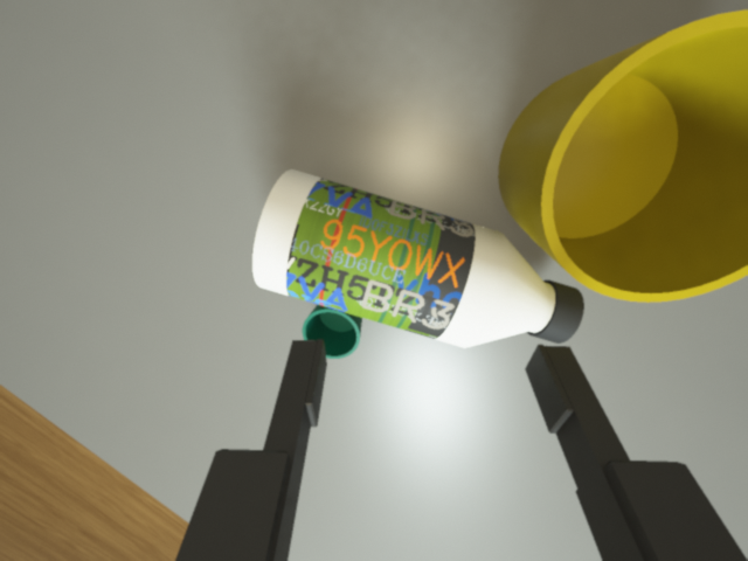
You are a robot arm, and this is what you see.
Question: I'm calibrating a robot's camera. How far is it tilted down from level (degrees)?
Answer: ~65°.

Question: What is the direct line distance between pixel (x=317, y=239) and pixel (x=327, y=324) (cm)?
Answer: ~9.6 cm.

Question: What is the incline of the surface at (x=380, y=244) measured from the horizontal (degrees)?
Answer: ~33°.

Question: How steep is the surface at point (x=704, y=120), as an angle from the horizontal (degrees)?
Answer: ~88°.

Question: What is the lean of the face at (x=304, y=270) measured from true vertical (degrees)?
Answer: ~85°.

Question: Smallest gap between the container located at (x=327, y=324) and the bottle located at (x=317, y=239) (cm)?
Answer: ~0.8 cm.

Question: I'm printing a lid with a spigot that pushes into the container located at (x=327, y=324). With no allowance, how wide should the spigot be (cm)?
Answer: ~3.1 cm.

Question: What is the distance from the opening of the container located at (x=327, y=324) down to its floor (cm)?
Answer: ~2.4 cm.

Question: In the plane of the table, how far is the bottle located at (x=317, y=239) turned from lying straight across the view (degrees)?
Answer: ~15°.

